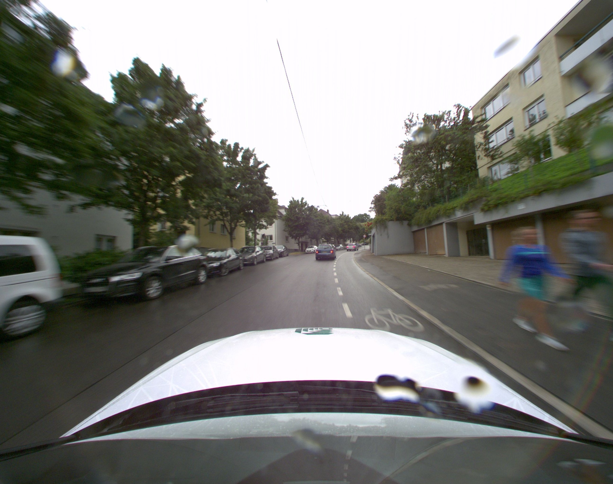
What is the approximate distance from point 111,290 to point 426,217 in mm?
19803

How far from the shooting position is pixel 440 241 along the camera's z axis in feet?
59.1

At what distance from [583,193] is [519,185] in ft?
14.9

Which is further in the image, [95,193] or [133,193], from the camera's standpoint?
[133,193]

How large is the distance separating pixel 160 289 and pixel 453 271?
1078cm

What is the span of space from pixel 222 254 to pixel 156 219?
412 centimetres

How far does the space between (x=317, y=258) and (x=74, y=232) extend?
15.2 m

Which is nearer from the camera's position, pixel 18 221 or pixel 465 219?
pixel 18 221

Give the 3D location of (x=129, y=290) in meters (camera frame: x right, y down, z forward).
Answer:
(-4.78, 1.29, 6.05)

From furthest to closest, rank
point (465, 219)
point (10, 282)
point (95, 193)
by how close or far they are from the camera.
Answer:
point (465, 219)
point (95, 193)
point (10, 282)

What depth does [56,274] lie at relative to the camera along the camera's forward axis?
4.69 metres

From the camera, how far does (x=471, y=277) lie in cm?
792

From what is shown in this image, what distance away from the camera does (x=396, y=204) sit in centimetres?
2228

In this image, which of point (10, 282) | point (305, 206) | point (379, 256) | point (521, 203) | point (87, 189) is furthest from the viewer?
point (305, 206)

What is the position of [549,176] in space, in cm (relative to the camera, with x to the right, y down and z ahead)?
(1117, -298, 1073)

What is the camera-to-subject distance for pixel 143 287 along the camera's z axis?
638 cm

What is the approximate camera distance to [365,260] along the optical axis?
59.3 feet

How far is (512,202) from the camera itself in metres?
10.9

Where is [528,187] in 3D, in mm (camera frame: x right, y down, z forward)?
(9418, -2267, 9939)

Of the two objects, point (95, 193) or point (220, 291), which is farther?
point (95, 193)

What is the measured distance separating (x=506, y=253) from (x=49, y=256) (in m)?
8.40

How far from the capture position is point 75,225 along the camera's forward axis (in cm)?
1084

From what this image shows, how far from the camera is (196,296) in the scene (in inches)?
267
